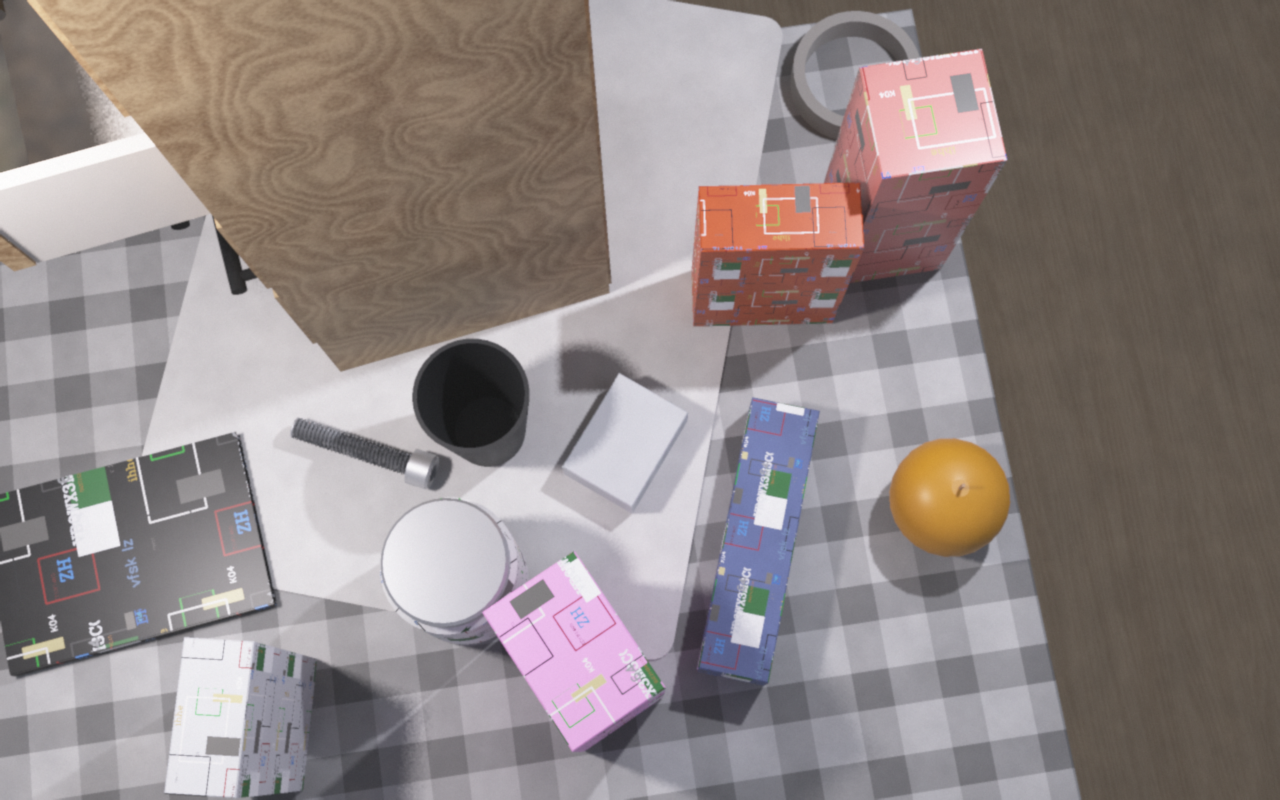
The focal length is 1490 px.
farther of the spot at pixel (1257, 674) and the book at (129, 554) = spot at pixel (1257, 674)
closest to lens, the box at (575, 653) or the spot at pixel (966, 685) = box at (575, 653)
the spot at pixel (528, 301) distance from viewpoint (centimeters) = 102.5
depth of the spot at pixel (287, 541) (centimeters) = 102.4
